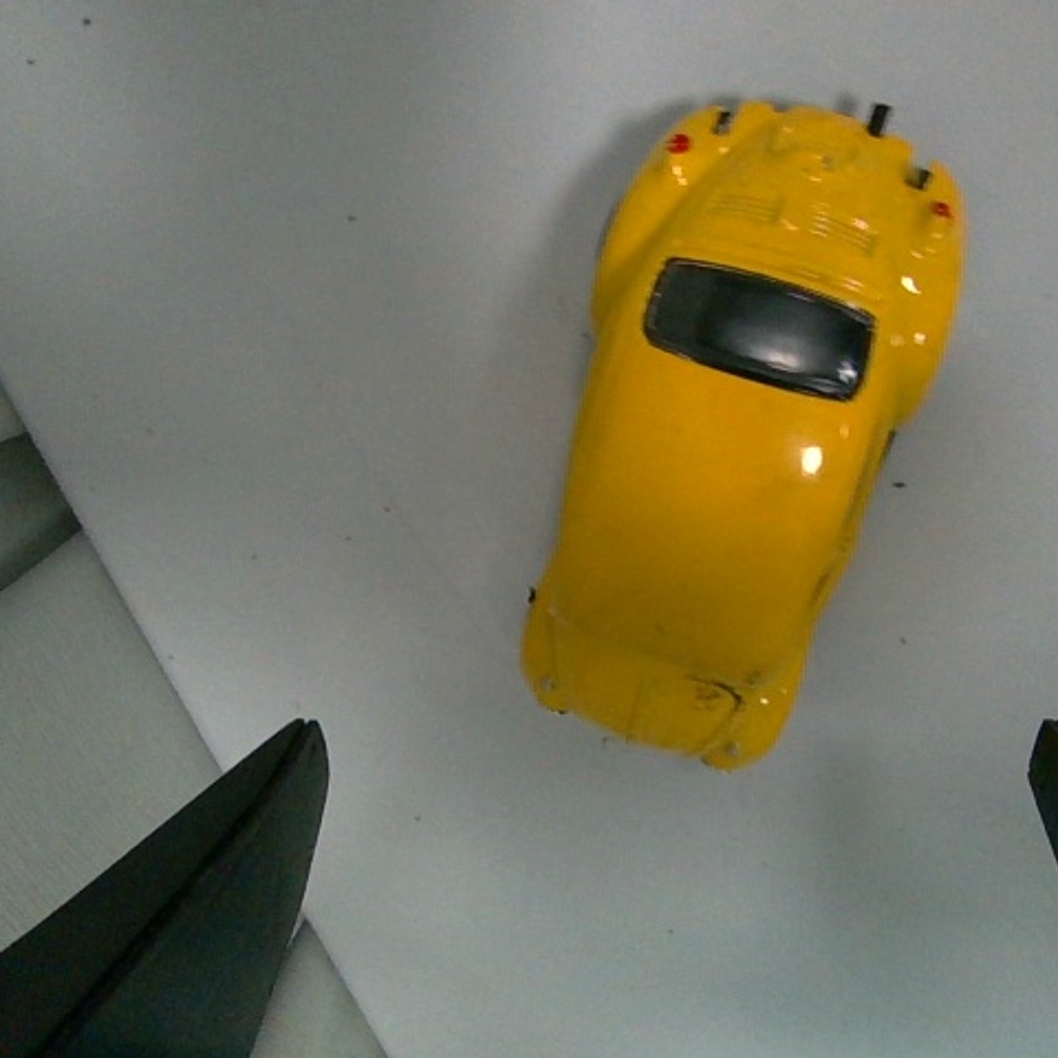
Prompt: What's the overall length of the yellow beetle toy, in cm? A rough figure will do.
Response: Approximately 9 centimeters

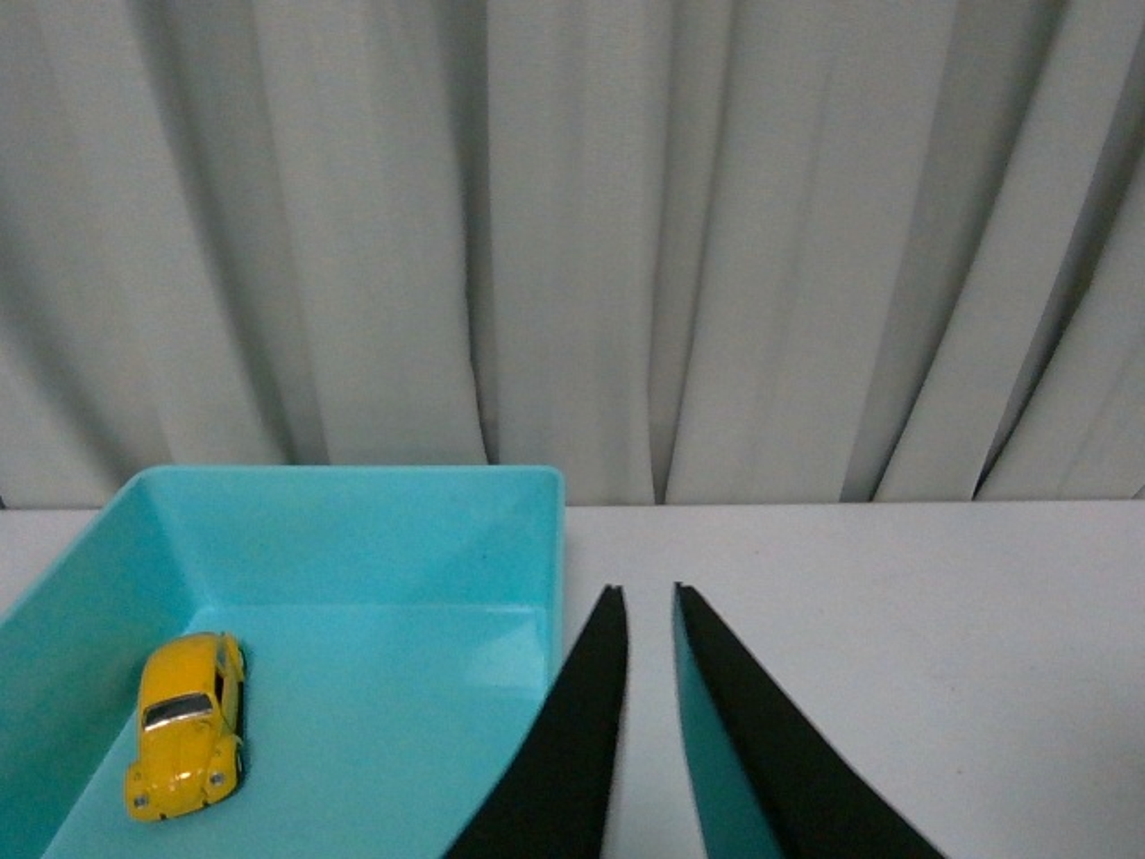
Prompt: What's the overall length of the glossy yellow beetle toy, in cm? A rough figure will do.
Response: Approximately 9 centimeters

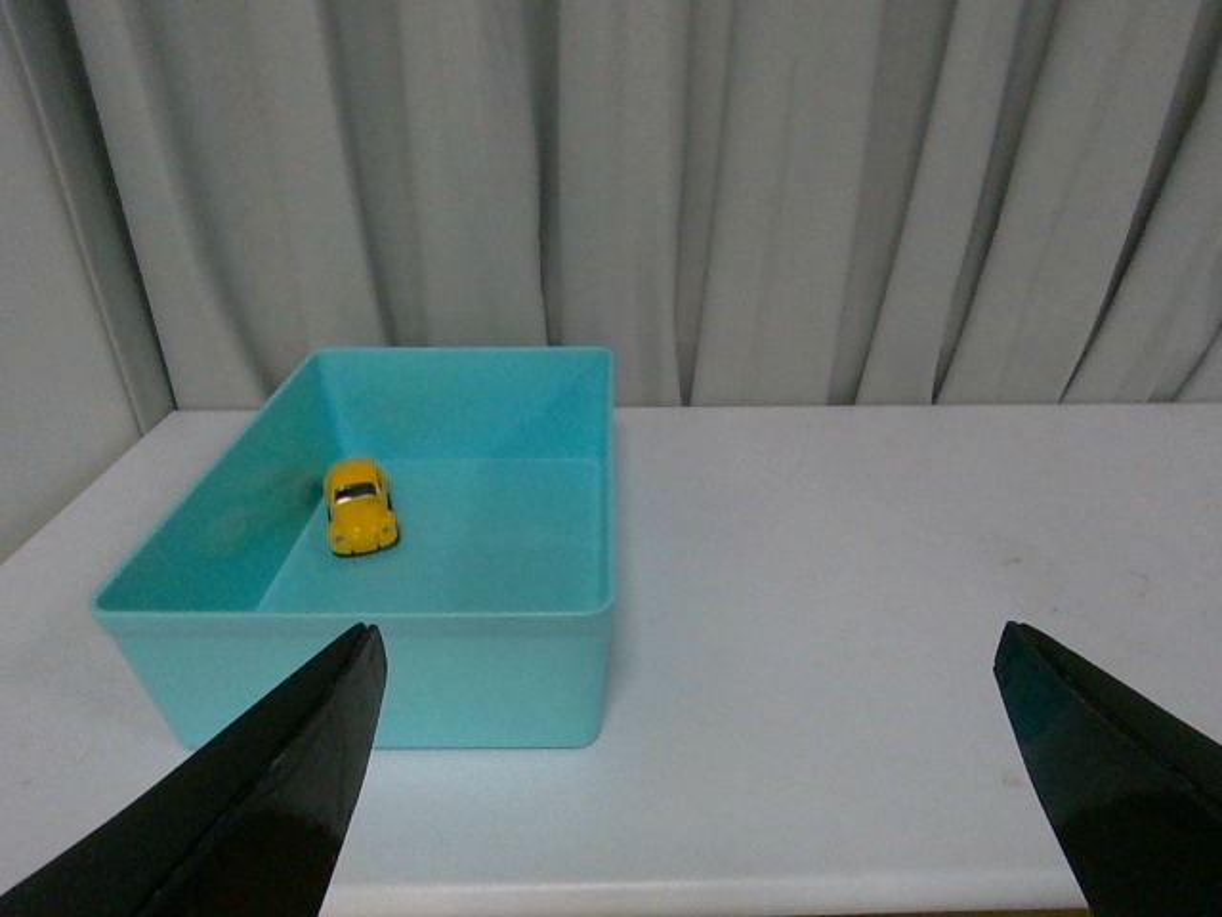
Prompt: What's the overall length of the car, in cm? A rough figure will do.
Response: Approximately 7 centimeters

